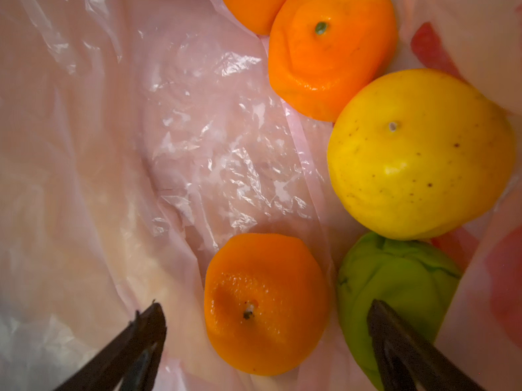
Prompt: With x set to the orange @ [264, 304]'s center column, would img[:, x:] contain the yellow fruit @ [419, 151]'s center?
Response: Yes.

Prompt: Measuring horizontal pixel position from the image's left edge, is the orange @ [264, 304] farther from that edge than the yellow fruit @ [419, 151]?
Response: No.

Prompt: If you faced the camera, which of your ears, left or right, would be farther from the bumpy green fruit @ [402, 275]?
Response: Right.

